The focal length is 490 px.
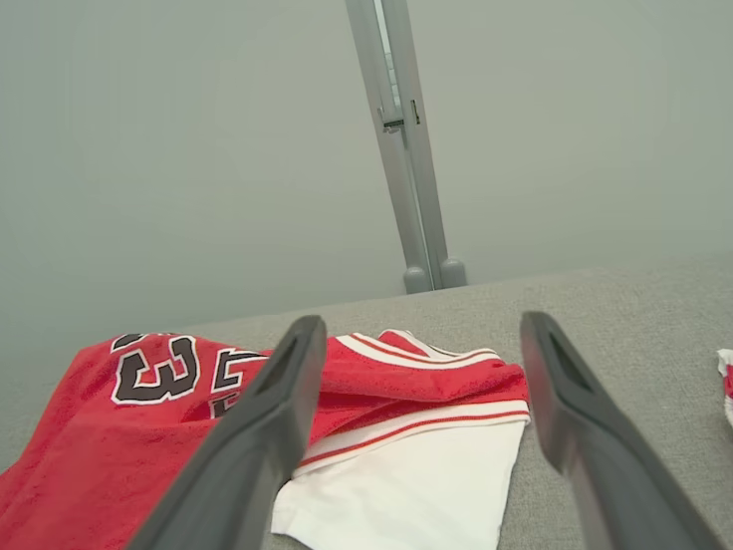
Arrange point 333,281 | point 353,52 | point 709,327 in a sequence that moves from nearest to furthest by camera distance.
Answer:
point 709,327, point 353,52, point 333,281

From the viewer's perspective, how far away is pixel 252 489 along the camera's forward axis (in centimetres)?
7.3

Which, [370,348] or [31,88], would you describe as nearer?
[370,348]

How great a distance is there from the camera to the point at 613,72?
591 millimetres

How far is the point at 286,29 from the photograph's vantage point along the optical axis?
594 millimetres

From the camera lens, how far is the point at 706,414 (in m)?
0.285

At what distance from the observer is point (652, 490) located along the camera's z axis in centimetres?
6.3

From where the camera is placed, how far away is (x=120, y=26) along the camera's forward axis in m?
0.609

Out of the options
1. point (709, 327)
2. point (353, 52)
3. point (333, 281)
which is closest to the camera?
point (709, 327)

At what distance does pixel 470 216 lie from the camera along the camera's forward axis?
2.338 ft

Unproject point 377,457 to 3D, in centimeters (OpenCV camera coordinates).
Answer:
(0.8, 12.0, 31.5)

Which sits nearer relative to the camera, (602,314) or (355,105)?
(602,314)

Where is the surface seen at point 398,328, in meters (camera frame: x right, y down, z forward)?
(0.030, 0.049, 0.435)

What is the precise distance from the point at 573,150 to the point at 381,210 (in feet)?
0.902

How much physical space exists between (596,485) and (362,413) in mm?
275

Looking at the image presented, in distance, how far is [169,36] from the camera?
0.609 m

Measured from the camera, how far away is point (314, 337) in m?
0.103

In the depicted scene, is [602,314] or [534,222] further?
[534,222]

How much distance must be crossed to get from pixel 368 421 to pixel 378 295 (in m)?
0.451

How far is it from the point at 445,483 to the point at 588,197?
527mm

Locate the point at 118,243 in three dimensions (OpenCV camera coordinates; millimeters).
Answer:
(-380, -47, 779)

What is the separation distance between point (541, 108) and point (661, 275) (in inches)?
11.76

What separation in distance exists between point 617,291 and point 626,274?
32 mm
